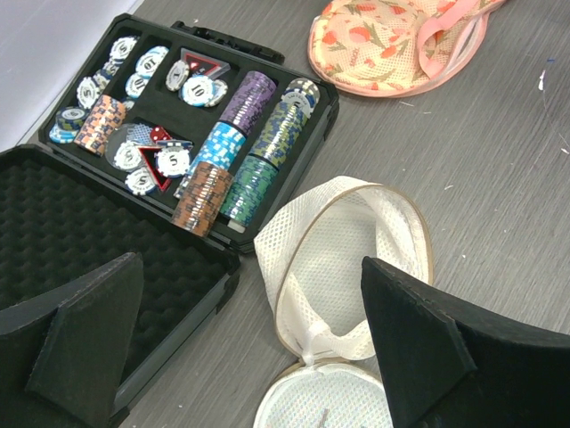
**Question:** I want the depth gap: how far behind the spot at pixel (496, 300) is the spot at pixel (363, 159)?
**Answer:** 6.6 centimeters.

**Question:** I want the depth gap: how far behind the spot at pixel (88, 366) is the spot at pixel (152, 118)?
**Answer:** 35.4 centimeters.

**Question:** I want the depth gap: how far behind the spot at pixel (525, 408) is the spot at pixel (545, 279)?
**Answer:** 33.0 centimeters.

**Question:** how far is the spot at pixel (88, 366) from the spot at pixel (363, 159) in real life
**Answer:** 40.2 centimeters.

